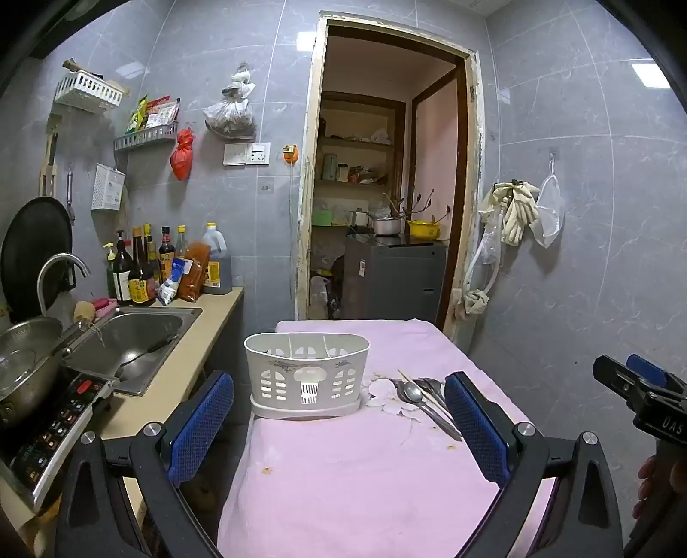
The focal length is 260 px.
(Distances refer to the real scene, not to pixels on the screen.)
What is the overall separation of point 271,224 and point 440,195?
1.184 meters

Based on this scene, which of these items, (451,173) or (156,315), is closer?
(156,315)

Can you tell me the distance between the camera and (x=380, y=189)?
2227 millimetres

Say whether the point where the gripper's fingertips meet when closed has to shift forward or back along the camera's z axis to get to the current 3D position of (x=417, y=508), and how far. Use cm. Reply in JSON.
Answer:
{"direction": "forward", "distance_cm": 11.0}

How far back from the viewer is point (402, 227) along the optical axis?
1737 millimetres

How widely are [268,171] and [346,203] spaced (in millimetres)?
1473

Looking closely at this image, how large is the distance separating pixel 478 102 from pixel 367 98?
4.402 ft

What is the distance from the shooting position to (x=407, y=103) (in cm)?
181.5

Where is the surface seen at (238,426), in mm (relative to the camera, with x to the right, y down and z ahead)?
(-528, 666, 1191)

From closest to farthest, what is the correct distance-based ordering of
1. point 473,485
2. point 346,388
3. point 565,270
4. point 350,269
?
1. point 473,485
2. point 346,388
3. point 565,270
4. point 350,269

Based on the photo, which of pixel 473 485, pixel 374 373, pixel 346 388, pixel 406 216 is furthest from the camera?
pixel 406 216

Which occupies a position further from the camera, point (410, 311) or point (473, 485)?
point (410, 311)

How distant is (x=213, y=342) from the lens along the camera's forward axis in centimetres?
59.4

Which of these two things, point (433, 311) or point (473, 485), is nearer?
point (473, 485)

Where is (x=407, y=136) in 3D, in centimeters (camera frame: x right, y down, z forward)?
(58.6, -140.7, 191.8)

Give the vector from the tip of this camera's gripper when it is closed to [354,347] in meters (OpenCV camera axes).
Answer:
(0.026, 0.044, 0.300)

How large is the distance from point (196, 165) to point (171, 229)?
264mm

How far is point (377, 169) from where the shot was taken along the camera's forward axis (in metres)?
2.162

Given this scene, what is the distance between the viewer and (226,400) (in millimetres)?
97

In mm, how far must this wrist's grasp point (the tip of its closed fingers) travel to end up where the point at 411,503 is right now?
267

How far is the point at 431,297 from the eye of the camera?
157.4 cm

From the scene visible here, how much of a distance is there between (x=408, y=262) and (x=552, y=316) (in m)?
0.870

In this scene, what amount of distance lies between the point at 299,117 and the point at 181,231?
0.604 meters

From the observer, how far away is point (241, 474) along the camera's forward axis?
0.289 metres

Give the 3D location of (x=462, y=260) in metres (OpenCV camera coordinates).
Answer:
(0.559, -0.174, 1.100)

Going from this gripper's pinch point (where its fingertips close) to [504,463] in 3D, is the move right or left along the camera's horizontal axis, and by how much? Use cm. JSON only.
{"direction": "right", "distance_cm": 4.9}

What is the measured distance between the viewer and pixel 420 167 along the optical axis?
70.94 inches
